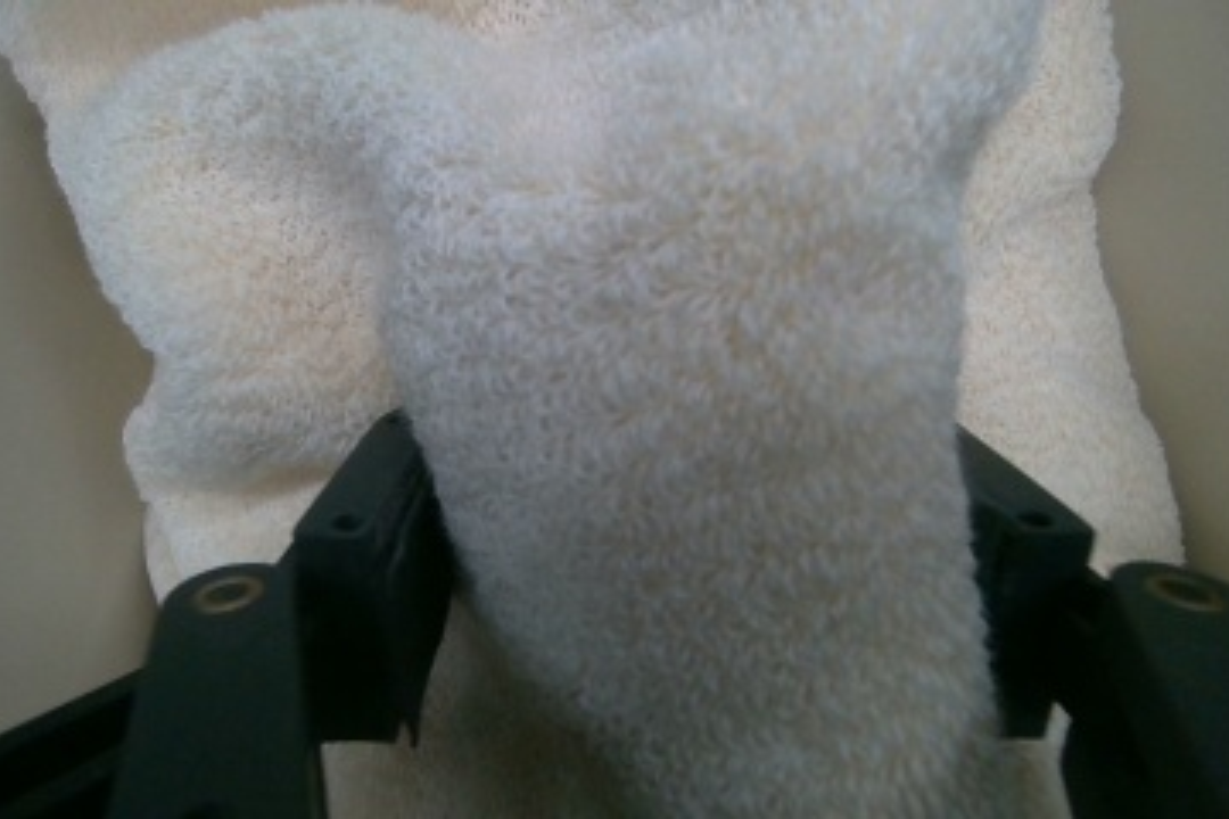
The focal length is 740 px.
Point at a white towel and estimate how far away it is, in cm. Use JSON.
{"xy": [571, 223], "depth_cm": 7.7}
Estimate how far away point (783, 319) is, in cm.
7.2
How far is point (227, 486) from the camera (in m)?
0.108
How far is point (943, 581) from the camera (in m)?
0.074
